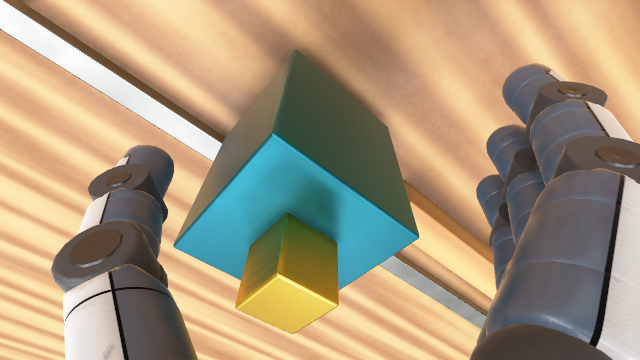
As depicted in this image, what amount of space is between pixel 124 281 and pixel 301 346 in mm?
523

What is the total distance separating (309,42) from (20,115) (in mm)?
267

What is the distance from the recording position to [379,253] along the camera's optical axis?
19.2cm

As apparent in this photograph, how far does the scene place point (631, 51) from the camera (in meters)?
0.256

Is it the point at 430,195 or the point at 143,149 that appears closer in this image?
the point at 143,149

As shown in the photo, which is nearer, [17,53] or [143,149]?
[143,149]

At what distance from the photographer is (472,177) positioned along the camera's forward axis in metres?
0.331

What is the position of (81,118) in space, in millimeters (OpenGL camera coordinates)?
(-213, 55, -301)

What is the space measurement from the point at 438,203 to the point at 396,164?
0.463 ft

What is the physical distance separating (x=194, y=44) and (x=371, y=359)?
1.763 ft

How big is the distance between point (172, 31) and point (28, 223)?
0.991 feet

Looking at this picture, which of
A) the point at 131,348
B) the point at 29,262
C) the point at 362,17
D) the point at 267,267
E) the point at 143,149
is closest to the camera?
the point at 131,348

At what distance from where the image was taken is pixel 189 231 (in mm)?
184

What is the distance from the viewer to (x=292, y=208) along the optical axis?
0.172m

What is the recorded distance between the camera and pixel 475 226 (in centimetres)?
37.1

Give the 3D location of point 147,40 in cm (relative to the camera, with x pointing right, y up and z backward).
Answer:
(-13.3, 10.7, -25.9)

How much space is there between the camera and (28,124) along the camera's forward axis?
0.305m

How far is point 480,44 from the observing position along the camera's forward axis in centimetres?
25.5

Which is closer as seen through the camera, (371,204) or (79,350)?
(79,350)

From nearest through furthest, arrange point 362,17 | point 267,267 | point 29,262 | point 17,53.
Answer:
1. point 267,267
2. point 362,17
3. point 17,53
4. point 29,262

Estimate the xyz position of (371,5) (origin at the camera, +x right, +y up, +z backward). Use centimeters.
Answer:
(3.7, 12.5, -24.1)

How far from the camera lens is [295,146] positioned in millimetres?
152

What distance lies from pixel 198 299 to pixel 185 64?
33.1cm
